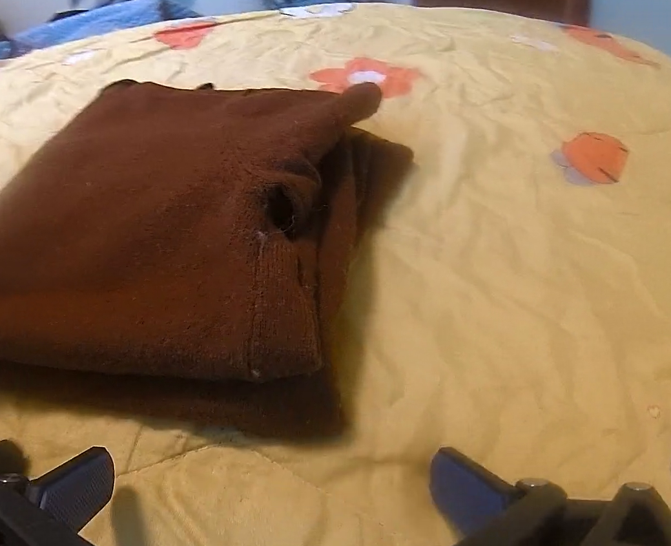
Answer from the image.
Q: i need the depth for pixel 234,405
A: Estimated at 15.0cm.
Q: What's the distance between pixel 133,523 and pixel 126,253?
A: Looks like 10.1cm.
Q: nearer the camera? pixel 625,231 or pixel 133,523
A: Pixel 133,523 is the nearer one.
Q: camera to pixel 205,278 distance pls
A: I'd estimate 15.9cm.
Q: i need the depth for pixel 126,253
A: Depth: 17.4cm.
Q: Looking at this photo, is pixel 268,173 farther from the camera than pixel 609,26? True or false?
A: false
